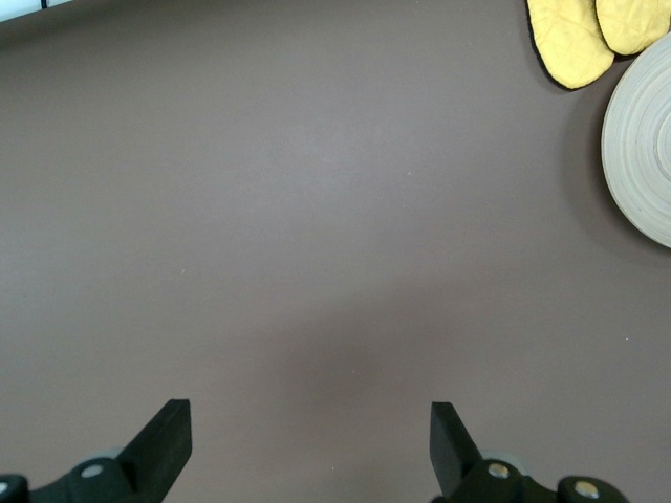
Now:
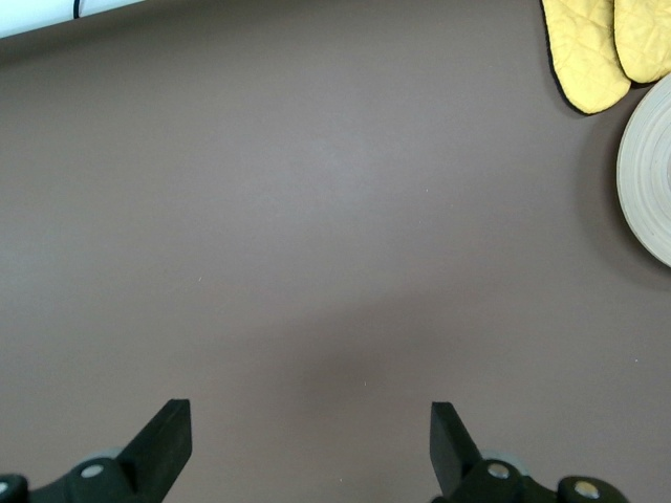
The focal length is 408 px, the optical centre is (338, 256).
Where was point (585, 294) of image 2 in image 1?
[573, 274]
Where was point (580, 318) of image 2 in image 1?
[569, 297]
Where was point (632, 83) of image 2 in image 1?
[616, 55]
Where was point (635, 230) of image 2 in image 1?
[622, 206]
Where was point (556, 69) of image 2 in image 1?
[537, 44]
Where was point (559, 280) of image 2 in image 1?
[546, 260]
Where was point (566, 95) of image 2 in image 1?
[548, 71]
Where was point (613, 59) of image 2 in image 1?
[595, 31]
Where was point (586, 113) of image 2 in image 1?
[569, 88]
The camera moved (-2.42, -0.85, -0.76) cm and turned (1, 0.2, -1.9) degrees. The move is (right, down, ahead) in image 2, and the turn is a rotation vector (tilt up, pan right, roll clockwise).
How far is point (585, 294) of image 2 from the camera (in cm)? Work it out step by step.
In image 1: (573, 274)
Lens distortion: small
Without the rotation = (573, 274) rotated by (-1, -0.2, 1.9) degrees = (571, 289)
Shift in x = 571 − 585 = -14 px
Pixels from centre = 571 − 338 = 233 px
Depth = (focal length × move right − pixels from centre × move ahead) / shift = (408 × (-2.42) − 233 × (-0.76)) / (-14) = (-987.36 − (-177.08)) / (-14) = -810.28 / (-14) = 57.9 cm
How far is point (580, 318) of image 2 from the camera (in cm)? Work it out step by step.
In image 1: (569, 297)
Lens distortion: small
Without the rotation = (569, 297) rotated by (-1, -0.2, 1.9) degrees = (566, 312)
Shift in x = 566 − 580 = -14 px
Pixels from centre = 566 − 338 = 228 px
Depth = (focal length × move right − pixels from centre × move ahead) / shift = (408 × (-2.42) − 228 × (-0.76)) / (-14) = (-987.36 − (-173.28)) / (-14) = -814.08 / (-14) = 58.1 cm
